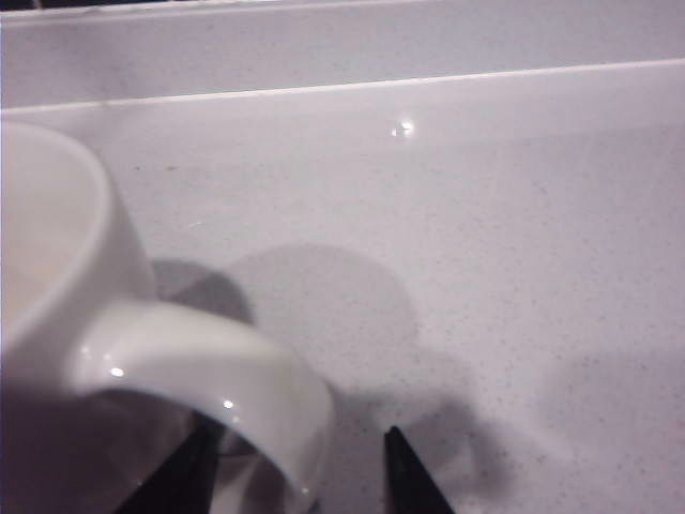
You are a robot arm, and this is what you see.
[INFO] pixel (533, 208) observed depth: 23 centimetres.
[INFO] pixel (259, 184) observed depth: 25 centimetres.
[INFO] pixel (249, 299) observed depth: 19 centimetres.
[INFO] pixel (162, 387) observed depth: 9 centimetres.
